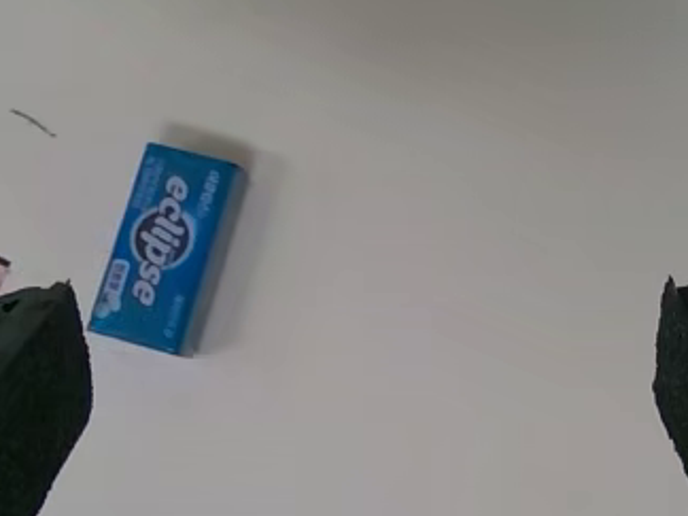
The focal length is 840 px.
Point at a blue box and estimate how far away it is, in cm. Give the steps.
Pixel: (183, 200)
Opposite edges: (138, 342), (199, 156)
Size in pixels = √((199 − 138)² + (342 − 156)²) = 196 px
Real size ≈ 7.4 cm
Distance from the camera = focal length × real size / size in pixels = 840 × 7.4 / 196 = 31.7 cm
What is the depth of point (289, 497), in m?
0.320
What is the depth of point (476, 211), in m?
0.333
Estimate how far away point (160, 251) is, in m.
0.317
